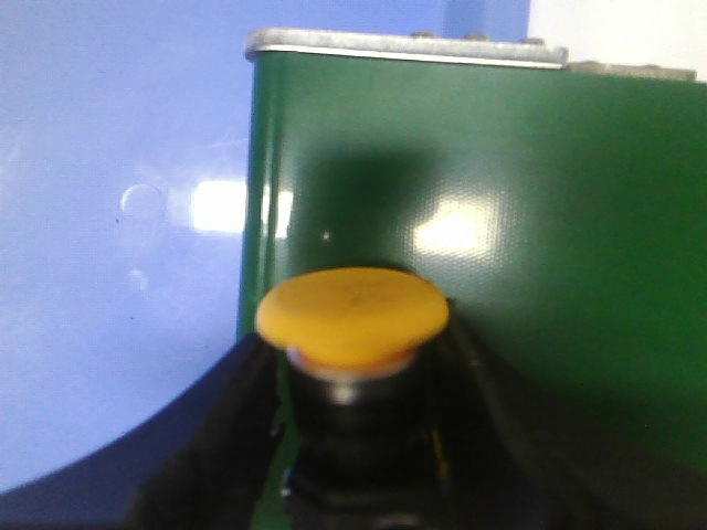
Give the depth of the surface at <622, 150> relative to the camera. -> about 5 inches
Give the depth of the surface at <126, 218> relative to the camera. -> about 8 inches
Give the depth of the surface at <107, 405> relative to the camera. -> about 8 inches
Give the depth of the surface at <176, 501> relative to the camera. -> about 3 inches
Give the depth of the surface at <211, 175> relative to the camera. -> about 8 inches
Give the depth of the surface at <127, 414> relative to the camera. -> about 8 inches
